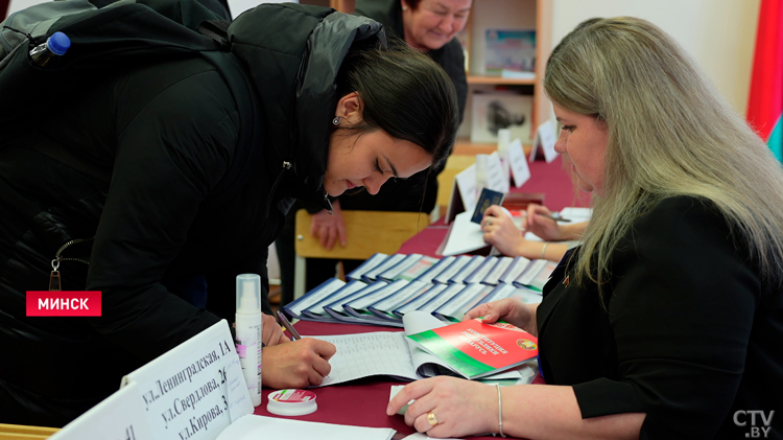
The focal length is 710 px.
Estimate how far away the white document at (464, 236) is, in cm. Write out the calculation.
Endpoints: (445, 244), (487, 244)
Physical size: about 14.4 cm
Apparent size = 487 - 445 = 42 px
Distance from the camera = focal length * physical size / apparent size = 710 * 14.4 / 42 = 243.4 cm
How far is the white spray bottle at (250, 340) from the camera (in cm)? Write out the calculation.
Endpoints: (253, 273), (253, 405)
Physical size: about 20.2 cm
Apparent size = 405 - 273 = 132 px
Distance from the camera = focal length * physical size / apparent size = 710 * 20.2 / 132 = 108.7 cm
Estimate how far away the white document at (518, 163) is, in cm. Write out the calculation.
Endpoints: (512, 141), (523, 184)
Physical size: about 23.2 cm
Apparent size = sqrt((523 - 512)^2 + (184 - 141)^2) = 44 px
Distance from the camera = focal length * physical size / apparent size = 710 * 23.2 / 44 = 374.4 cm
